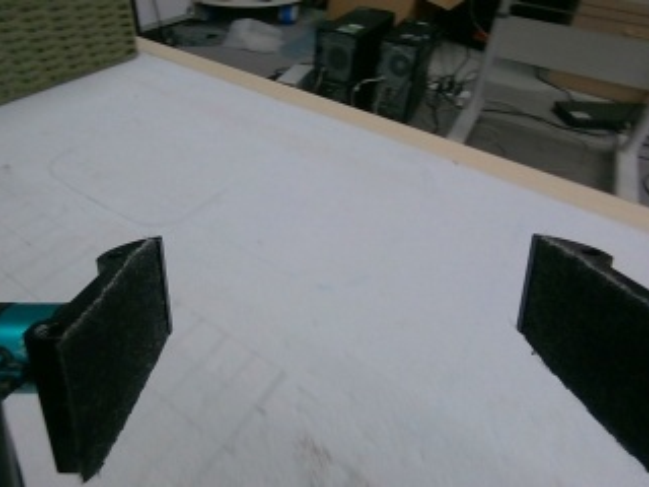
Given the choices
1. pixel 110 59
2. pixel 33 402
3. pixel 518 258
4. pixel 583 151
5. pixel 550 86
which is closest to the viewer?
pixel 33 402

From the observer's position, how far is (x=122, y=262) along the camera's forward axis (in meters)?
0.078

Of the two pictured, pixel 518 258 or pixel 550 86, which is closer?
pixel 518 258

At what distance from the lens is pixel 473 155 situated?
43.0 cm

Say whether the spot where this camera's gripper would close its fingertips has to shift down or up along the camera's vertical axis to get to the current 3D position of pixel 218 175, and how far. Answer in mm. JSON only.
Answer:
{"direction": "up", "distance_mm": 62}

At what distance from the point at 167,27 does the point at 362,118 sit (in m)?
2.378

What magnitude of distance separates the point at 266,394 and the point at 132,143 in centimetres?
27.1

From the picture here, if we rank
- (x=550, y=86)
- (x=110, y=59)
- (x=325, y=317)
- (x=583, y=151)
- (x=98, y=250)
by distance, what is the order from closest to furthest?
(x=325, y=317) < (x=98, y=250) < (x=110, y=59) < (x=583, y=151) < (x=550, y=86)

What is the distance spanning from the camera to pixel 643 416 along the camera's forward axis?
0.071 m

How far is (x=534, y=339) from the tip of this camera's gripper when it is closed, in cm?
4.8

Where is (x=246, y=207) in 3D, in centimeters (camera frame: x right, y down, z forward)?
(-5.9, -2.7, 32.8)

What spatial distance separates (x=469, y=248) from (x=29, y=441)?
280 mm

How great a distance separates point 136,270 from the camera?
0.081 metres

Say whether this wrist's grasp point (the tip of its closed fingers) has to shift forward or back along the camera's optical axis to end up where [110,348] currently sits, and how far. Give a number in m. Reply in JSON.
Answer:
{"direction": "back", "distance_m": 0.043}

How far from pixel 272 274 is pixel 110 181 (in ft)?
0.533

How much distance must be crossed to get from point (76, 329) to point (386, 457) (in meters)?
0.179

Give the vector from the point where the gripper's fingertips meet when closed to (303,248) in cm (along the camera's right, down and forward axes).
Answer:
(-1.7, -0.3, 18.8)

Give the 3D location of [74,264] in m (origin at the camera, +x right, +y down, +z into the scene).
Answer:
(-0.159, 0.014, 0.270)

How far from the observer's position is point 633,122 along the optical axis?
192.1 centimetres

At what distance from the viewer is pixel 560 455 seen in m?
0.213

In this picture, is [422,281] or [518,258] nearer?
[422,281]

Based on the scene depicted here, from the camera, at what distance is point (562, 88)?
2246 millimetres

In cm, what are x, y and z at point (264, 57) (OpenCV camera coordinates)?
(-32.3, -99.8, 234.7)

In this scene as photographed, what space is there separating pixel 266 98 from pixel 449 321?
31.6cm

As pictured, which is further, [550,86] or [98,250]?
[550,86]

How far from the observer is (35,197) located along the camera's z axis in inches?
12.43

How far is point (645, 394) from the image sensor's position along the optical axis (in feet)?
0.232
